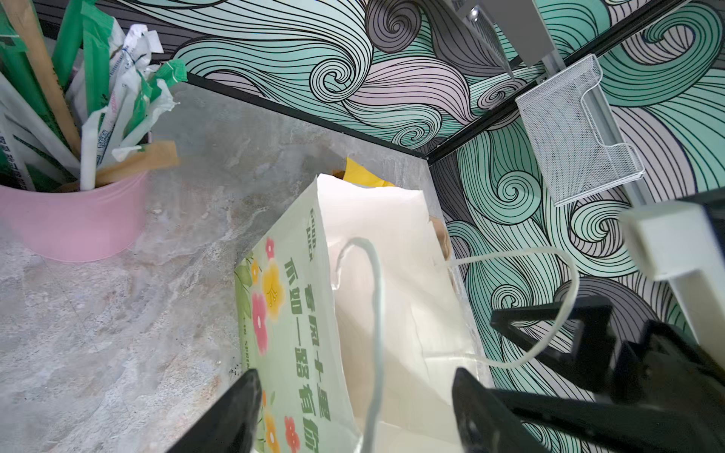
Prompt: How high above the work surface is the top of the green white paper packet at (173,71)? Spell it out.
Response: twenty-two centimetres

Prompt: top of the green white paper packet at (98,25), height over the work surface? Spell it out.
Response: twenty-one centimetres

